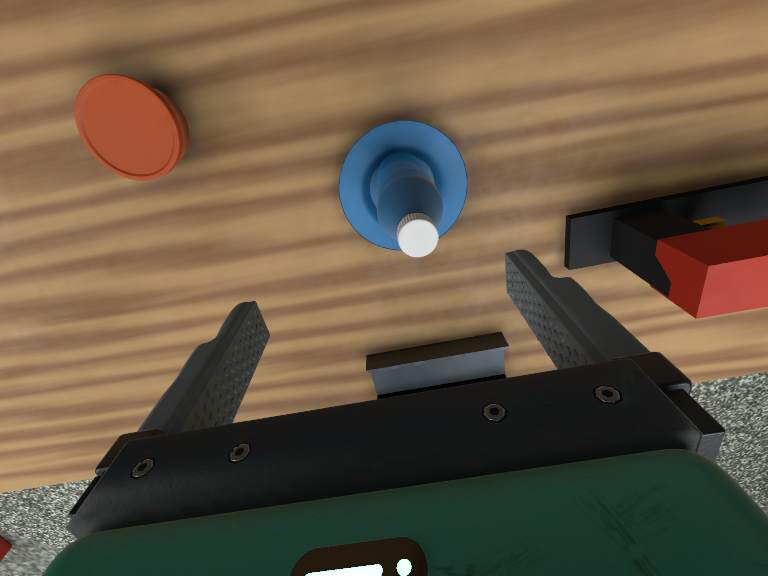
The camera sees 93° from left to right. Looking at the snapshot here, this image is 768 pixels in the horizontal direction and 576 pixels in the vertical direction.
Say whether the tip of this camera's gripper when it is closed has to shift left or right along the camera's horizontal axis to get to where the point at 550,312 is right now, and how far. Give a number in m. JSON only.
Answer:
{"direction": "right", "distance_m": 0.054}

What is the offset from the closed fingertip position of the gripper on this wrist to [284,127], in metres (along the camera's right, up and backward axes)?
(-0.117, 0.194, -0.269)

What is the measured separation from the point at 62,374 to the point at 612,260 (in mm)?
874

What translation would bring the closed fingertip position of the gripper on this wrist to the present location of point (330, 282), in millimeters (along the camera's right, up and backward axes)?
(-77, 12, -368)

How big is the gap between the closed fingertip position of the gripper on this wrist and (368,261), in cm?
35.6

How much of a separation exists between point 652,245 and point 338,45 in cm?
41.4

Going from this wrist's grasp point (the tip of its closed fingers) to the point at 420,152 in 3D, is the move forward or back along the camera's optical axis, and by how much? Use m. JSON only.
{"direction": "forward", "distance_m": 0.273}

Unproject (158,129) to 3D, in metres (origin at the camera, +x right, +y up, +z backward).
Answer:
(-0.240, 0.169, -0.388)

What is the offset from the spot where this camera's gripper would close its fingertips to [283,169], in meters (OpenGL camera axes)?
(-0.124, 0.152, -0.292)

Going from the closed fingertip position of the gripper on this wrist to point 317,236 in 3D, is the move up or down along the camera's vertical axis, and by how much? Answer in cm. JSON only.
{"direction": "up", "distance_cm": 7.4}

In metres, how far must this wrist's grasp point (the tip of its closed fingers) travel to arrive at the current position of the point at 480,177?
0.356

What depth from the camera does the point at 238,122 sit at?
0.430 m

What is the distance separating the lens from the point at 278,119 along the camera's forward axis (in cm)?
43.0

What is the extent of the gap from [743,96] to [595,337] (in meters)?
0.546

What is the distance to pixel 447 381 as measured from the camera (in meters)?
0.620

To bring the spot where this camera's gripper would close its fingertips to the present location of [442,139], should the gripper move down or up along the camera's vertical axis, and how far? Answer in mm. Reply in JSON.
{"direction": "up", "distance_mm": 177}

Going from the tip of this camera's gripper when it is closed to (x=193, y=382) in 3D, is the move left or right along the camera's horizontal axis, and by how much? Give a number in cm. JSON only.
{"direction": "left", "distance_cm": 6.0}

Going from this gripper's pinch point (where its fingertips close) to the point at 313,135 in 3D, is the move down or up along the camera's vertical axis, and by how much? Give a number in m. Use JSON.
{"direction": "up", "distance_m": 0.187}

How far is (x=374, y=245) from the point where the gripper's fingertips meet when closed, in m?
0.348

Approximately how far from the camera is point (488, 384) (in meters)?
0.075
